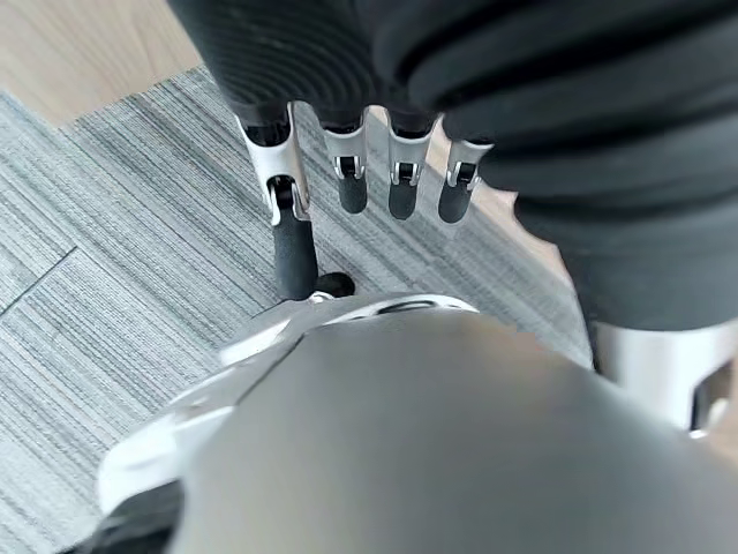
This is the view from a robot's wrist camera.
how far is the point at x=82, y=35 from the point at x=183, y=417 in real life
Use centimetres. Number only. 58.7
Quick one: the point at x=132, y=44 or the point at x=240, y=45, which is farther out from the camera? point at x=132, y=44
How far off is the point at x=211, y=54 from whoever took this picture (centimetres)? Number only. 7.0
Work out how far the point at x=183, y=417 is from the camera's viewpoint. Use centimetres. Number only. 11.7
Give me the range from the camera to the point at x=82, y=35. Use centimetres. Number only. 45.2
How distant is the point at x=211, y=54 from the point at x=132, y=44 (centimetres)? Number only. 60.3
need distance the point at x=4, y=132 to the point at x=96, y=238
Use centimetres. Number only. 22.8
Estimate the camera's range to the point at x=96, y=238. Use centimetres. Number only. 56.6
